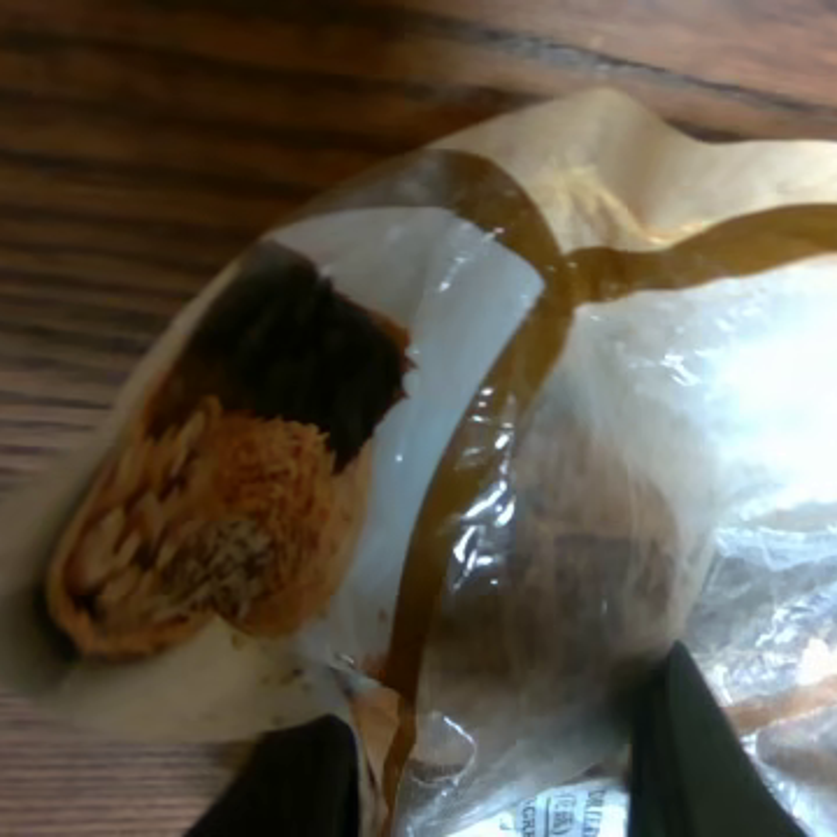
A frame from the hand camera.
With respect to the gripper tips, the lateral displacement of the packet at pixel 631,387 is 1.7cm right.
